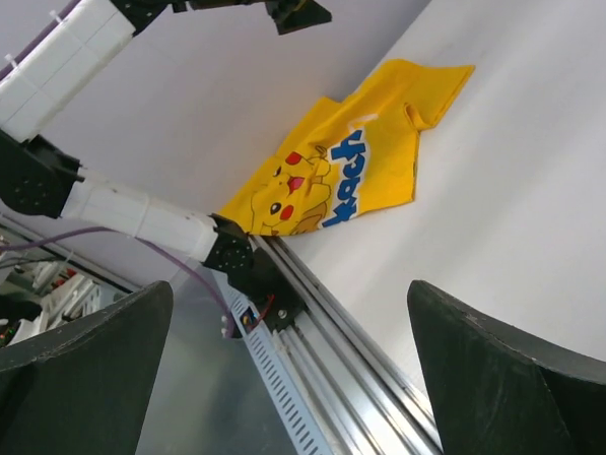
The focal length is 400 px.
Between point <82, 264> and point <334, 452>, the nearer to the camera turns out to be point <334, 452>.
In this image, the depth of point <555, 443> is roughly 2.6 inches.
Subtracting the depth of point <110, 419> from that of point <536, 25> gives 19.1 inches.
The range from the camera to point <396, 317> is 18.8 inches.
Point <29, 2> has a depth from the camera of 24.0 inches.
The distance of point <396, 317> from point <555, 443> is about 16.6 inches.
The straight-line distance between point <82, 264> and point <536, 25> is 36.0 inches.
